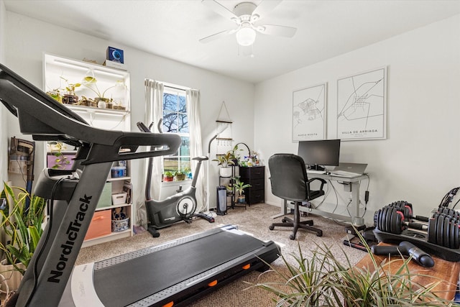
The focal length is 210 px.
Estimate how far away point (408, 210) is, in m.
1.364
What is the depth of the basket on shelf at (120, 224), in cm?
271.1
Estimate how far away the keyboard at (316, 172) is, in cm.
323.8
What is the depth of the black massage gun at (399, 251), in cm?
100.9
